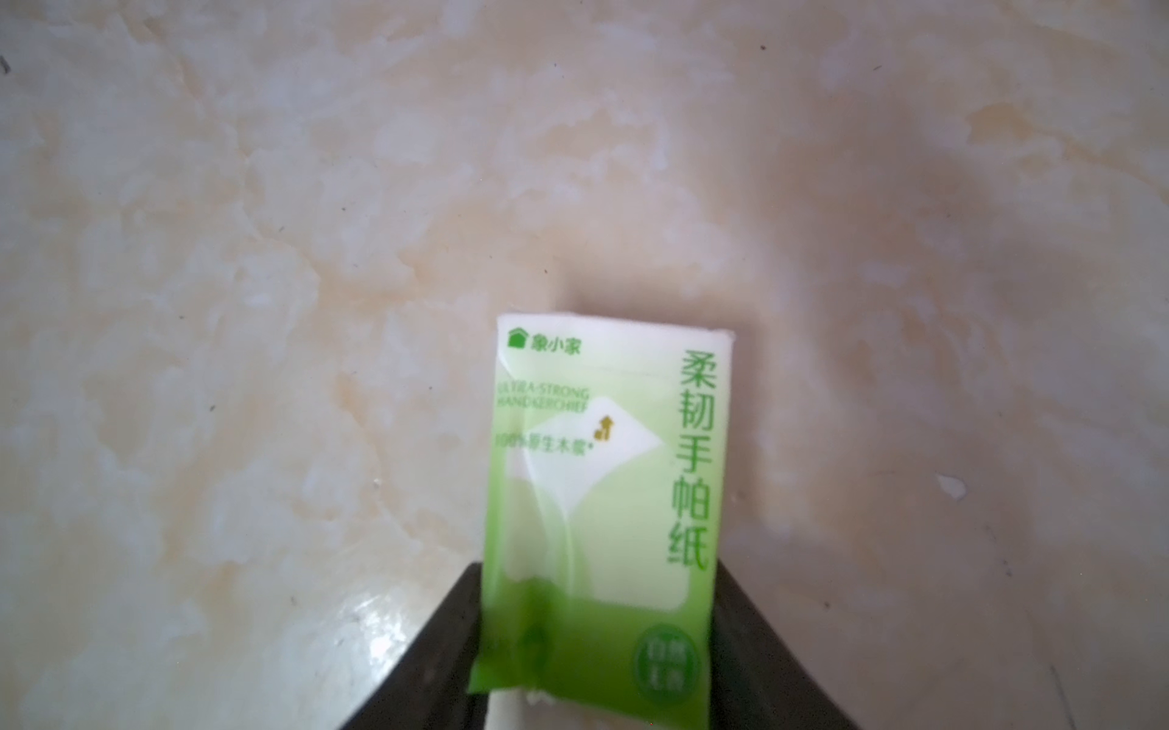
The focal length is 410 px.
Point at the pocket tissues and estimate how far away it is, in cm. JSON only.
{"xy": [607, 480], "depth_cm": 7.6}
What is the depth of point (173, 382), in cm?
12.4
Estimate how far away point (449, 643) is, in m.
0.071
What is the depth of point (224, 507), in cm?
11.4
